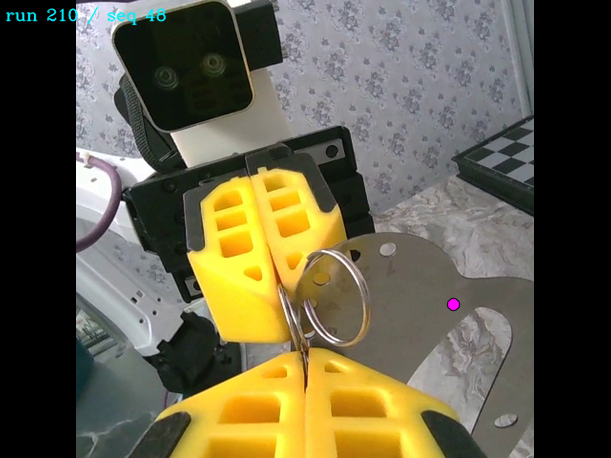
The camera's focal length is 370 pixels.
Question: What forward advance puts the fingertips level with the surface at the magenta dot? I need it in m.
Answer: 0.035

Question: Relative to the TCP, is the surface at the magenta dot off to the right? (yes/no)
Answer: yes

